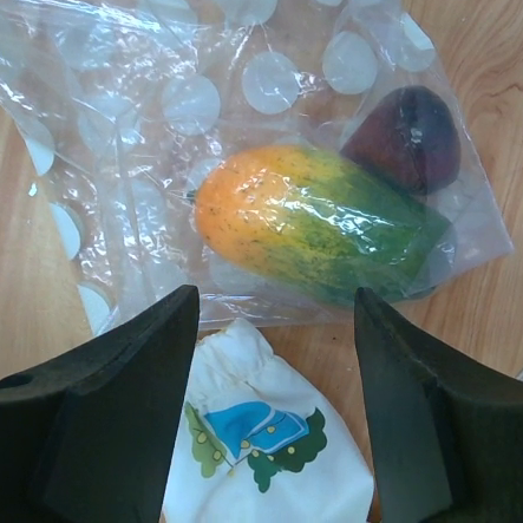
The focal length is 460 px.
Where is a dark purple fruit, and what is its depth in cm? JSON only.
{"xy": [406, 142], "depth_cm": 20.2}
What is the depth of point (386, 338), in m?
0.100
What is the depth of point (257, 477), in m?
0.238
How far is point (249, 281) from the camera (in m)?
0.244
